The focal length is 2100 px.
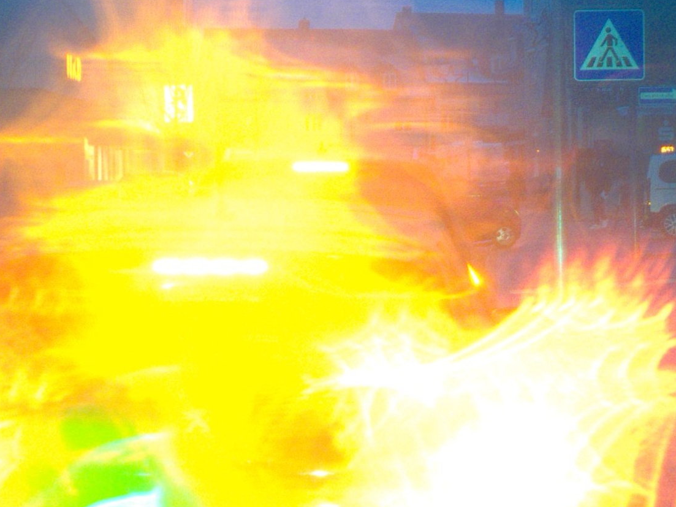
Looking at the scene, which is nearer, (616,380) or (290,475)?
(290,475)

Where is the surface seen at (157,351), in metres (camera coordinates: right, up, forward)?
(-0.39, -0.21, 4.58)

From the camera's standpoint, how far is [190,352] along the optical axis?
4.61m

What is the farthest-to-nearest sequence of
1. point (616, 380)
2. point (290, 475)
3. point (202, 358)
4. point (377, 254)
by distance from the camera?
point (616, 380) > point (377, 254) > point (202, 358) > point (290, 475)

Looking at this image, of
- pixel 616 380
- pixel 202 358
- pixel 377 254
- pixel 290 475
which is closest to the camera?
pixel 290 475

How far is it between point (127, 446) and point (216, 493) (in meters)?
0.20

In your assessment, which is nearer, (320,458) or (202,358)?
(320,458)

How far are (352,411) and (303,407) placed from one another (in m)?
0.10

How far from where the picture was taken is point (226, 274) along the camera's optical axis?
4.73 m

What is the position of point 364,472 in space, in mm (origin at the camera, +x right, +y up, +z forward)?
(54, -445, 4297)

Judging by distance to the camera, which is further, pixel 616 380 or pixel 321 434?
pixel 616 380

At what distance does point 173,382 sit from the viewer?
4523 mm

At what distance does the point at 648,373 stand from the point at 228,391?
1150 centimetres

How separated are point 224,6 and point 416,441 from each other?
48.8 metres

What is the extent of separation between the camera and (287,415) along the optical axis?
4340 mm

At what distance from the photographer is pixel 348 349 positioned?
4538 millimetres

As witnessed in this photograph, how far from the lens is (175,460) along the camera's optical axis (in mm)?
4247

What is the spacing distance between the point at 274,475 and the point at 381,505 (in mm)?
251

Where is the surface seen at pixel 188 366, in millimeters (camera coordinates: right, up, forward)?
(-319, -239, 4497)

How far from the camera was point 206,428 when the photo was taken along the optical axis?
4315 mm

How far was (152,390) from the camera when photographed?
4.49 meters

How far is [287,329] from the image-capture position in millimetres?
4618

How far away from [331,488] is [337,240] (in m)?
0.95
